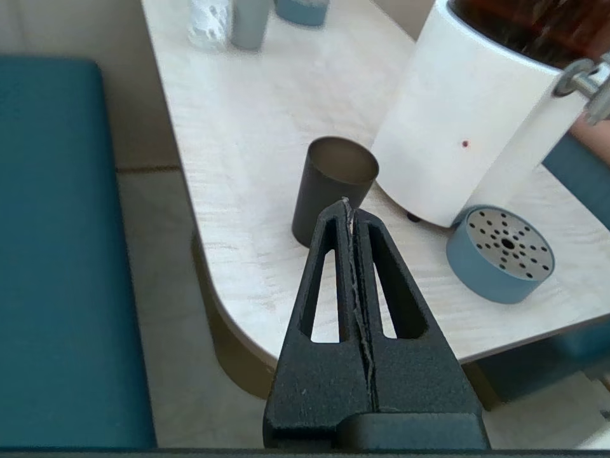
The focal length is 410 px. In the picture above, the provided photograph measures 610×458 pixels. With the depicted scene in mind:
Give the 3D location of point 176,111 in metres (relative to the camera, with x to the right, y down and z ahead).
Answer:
(-0.196, -0.180, 0.633)

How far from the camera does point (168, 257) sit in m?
1.406

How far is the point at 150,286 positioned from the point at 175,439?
0.476m

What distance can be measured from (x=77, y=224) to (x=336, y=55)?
2.121ft

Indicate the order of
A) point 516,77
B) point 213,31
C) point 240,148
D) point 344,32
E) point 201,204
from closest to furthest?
point 516,77, point 201,204, point 240,148, point 213,31, point 344,32

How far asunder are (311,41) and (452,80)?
559 mm

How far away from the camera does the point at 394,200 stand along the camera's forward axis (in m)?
0.572

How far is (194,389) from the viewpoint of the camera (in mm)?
1133

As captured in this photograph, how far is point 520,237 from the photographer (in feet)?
1.719

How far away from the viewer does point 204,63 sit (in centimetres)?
75.3

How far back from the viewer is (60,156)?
3.077 ft

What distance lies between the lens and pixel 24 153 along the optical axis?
0.920 metres

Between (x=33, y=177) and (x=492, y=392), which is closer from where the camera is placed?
(x=33, y=177)

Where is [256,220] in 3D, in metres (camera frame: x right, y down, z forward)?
(-0.060, -0.011, 0.514)

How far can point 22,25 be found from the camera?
1153 millimetres

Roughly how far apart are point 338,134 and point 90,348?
533mm

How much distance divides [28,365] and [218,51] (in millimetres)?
628

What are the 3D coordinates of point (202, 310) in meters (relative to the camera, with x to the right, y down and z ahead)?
(-0.324, 0.257, 1.301)

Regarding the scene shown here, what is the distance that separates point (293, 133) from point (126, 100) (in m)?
1.016

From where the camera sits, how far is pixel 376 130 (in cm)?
72.4

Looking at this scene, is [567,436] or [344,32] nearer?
[344,32]

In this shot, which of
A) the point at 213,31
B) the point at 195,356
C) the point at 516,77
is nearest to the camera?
the point at 516,77
